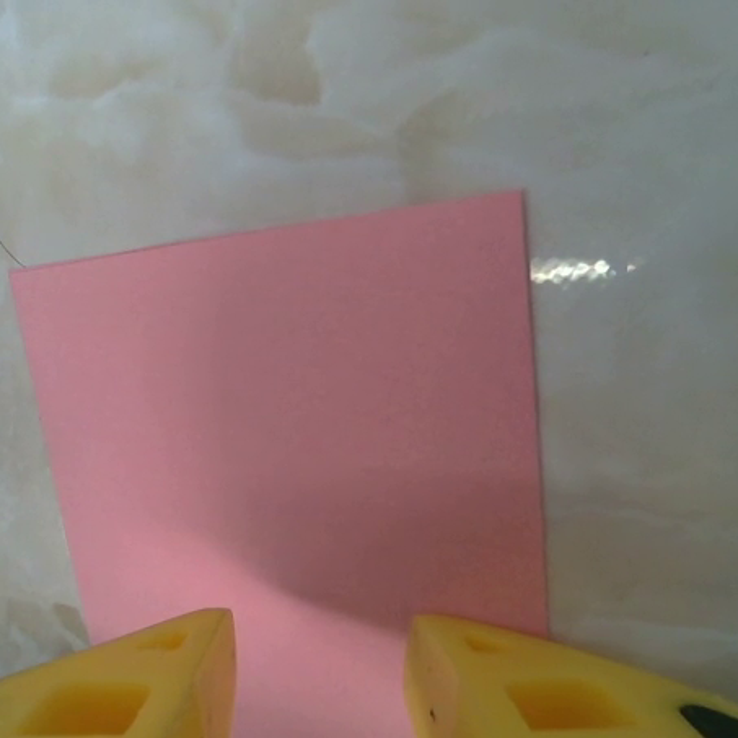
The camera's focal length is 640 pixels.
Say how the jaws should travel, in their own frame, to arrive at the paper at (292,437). Left 0.6 centimetres, up 2.7 centimetres, forward 1.2 centimetres.
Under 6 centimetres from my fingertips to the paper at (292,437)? Yes.
